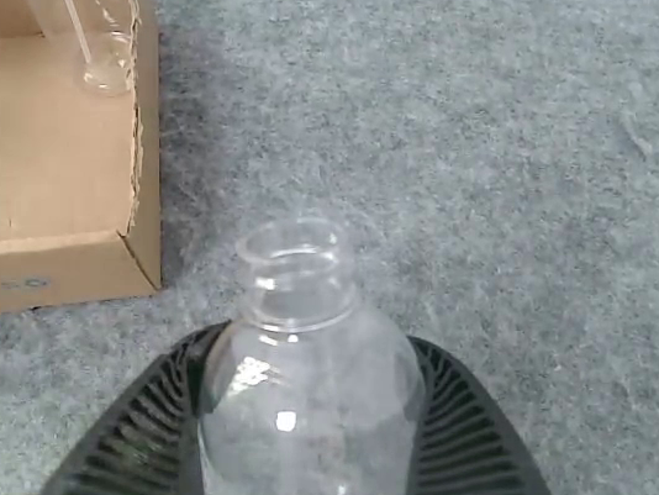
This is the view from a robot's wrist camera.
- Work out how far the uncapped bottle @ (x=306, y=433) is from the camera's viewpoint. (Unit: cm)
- 11.6 cm or so.
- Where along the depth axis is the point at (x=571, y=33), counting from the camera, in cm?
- Estimated at 29.3 cm.
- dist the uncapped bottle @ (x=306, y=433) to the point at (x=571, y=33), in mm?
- About 264 mm apart.
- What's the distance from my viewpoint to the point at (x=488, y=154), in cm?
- About 26.0 cm.
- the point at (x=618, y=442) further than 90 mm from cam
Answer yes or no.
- Yes.
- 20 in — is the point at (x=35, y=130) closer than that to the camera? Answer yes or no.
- Yes.
